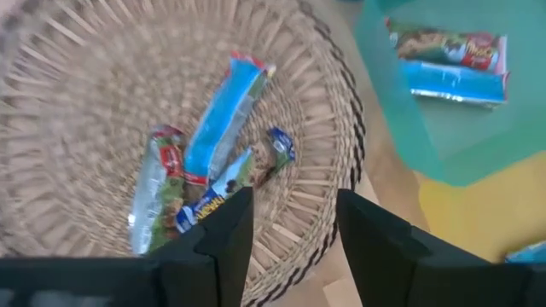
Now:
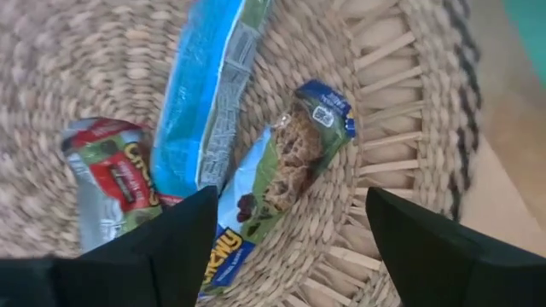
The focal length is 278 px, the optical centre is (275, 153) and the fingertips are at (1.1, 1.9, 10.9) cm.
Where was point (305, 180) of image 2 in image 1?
[264, 178]
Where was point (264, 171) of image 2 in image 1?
[243, 169]
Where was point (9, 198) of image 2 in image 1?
[96, 159]
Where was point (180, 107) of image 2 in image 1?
[207, 128]
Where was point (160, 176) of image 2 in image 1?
[189, 162]
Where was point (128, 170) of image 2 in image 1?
[174, 154]
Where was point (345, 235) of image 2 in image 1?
[282, 218]
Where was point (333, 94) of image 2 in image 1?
[286, 137]
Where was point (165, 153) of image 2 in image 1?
[194, 149]
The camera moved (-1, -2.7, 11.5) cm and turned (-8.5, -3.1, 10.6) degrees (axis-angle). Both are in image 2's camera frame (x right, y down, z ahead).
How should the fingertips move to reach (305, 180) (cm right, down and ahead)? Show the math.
In image 1: (264, 178)
Lens distortion: small
Without the rotation = (264, 178) rotated by (8.5, 3.1, -10.6) degrees = (280, 137)
Disparity in y = 137 - 180 = -43 px
Pixels from centre = 137 - 153 = -16 px
Depth = (focal length * move down - pixels from centre * move ahead) / disparity = (278 * (-2.7) - (-16) * 11.5) / (-43) = (-750.6 - (-184)) / (-43) = -566.6 / (-43) = 13.2 cm
Right of the camera = (x - centre x) * depth / focal length = (305 - 275) * 13.2 / 278 = 1.4 cm
Down from the camera = (y - centre y) * depth / focal length = (180 - 153) * 13.2 / 278 = 1.3 cm
Offset = (right, down, depth) - fingertips = (1.4, 1.3, 13.2) - (1.1, 1.9, 10.9) = (0.3, -0.6, 2.3) cm
Is that point where the fingertips would close? no
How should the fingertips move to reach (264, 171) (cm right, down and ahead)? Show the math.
In image 1: (243, 169)
Lens distortion: small
Without the rotation = (243, 169) rotated by (8.5, 3.1, -10.6) degrees = (258, 132)
Disparity in y = 132 - 171 = -39 px
Pixels from centre = 132 - 153 = -21 px
Depth = (focal length * move down - pixels from centre * move ahead) / disparity = (278 * (-2.7) - (-21) * 11.5) / (-39) = (-750.6 - (-241.5)) / (-39) = -509.1 / (-39) = 13.1 cm
Right of the camera = (x - centre x) * depth / focal length = (264 - 275) * 13.1 / 278 = -0.5 cm
Down from the camera = (y - centre y) * depth / focal length = (171 - 153) * 13.1 / 278 = 0.8 cm
Offset = (right, down, depth) - fingertips = (-0.5, 0.8, 13.1) - (1.1, 1.9, 10.9) = (-1.6, -1.1, 2.2) cm
Is that point where the fingertips would close? no
